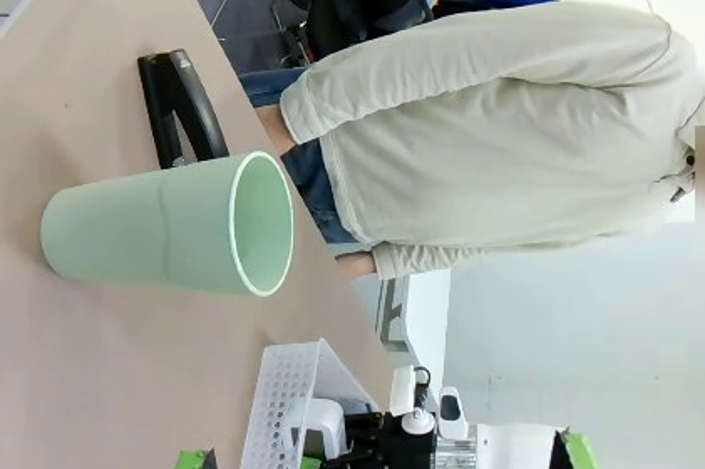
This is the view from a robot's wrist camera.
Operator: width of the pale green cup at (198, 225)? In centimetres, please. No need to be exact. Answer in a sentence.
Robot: Edge to edge, the pale green cup at (198, 225) spans 7 centimetres.
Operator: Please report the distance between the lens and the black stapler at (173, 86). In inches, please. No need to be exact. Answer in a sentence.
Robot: The black stapler at (173, 86) appears at a camera distance of 19 inches.
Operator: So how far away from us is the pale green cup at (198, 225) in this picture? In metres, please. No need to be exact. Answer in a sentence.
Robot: The camera is separated from the pale green cup at (198, 225) by 0.33 metres.
